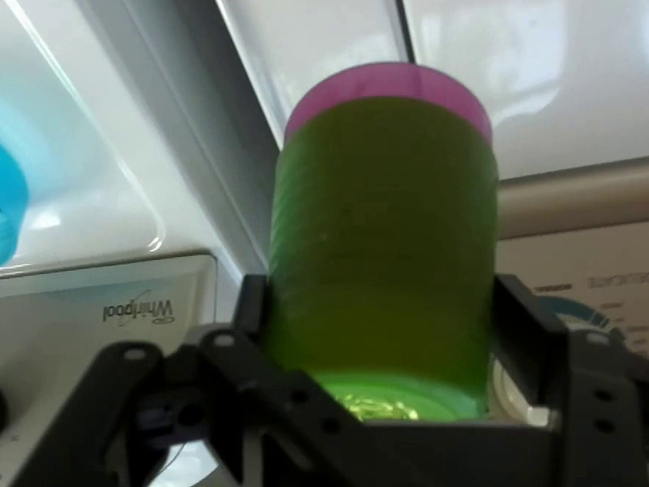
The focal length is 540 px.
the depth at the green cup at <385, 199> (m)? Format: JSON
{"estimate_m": 0.150}

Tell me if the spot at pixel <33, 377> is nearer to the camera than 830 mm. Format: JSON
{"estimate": true}

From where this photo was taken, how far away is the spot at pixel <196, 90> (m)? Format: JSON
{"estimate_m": 0.375}

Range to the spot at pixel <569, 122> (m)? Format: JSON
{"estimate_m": 0.308}

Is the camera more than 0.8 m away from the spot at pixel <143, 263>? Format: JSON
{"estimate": false}

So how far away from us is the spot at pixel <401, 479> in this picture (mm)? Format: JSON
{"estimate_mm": 73}

